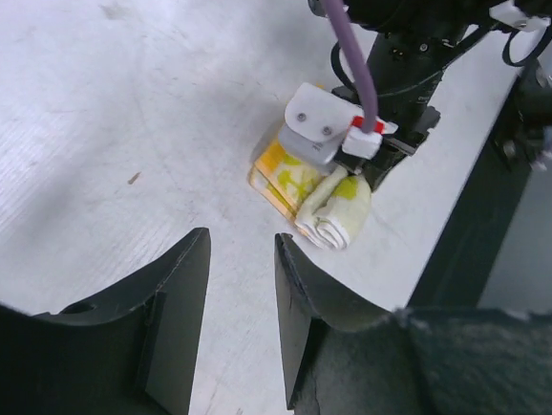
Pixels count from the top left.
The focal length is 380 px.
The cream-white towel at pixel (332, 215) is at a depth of 34.5 centimetres.
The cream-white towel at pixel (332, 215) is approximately 7.9 centimetres in width.
